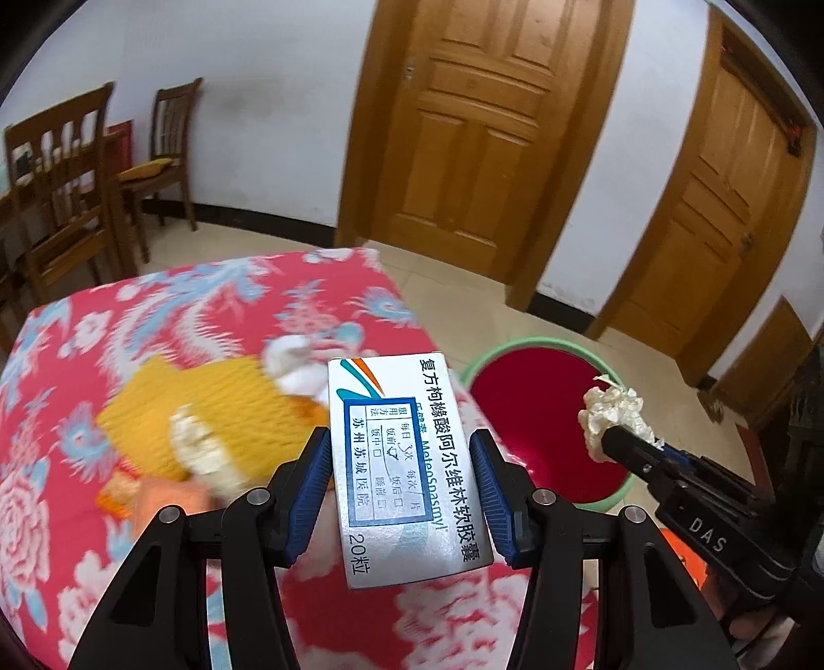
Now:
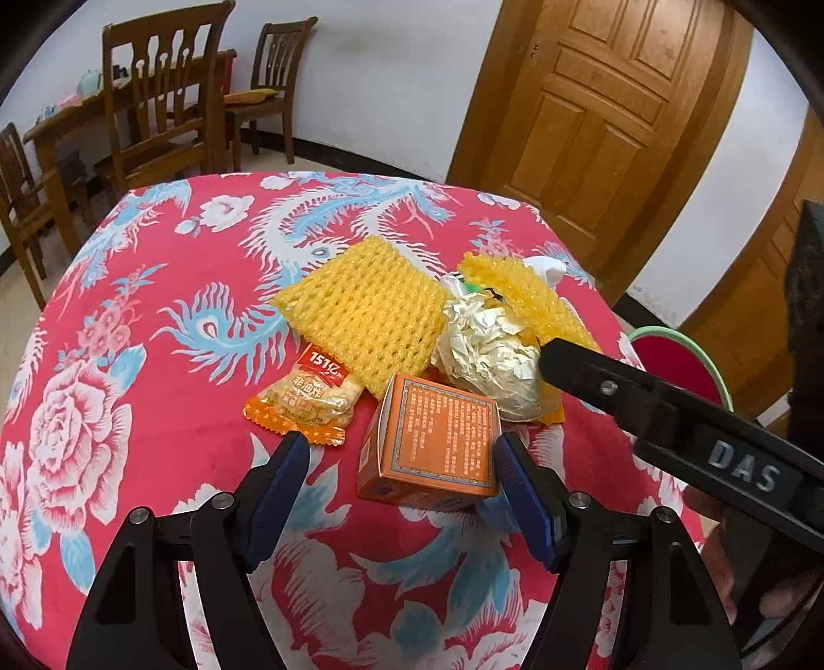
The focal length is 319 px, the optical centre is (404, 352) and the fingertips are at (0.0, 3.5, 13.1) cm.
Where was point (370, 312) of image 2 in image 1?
[147, 424]
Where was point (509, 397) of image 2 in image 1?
[216, 484]
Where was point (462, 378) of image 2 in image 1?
[189, 471]
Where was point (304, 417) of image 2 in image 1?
[124, 504]
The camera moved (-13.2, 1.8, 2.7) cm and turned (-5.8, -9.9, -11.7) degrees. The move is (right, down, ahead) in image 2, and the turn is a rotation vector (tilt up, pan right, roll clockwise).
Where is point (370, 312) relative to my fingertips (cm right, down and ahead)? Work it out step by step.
Same point in image 1: (147, 424)
Lens distortion: too large to triangulate
Depth ≈ 16.5 cm
Right of the camera = (x - centre x) · depth / focal length = (370 - 404) · 16.5 / 319 = -1.8 cm
Down from the camera = (y - centre y) · depth / focal length = (312 - 352) · 16.5 / 319 = -2.1 cm
Offset = (right, down, depth) - fingertips = (-1.8, -2.1, 16.5) - (0.0, 3.5, 13.1) = (-1.8, -5.6, 3.4) cm
Is that point where the fingertips would close? no
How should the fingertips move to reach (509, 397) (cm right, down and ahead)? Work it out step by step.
Same point in image 1: (216, 484)
Lens distortion: too large to triangulate
Depth ≈ 13.3 cm
Right of the camera ≈ 4.6 cm
Down from the camera ≈ 1.9 cm
Offset = (right, down, depth) - fingertips = (4.6, 1.9, 13.3) - (0.0, 3.5, 13.1) = (4.6, -1.6, 0.2) cm
Is that point where the fingertips would close? maybe
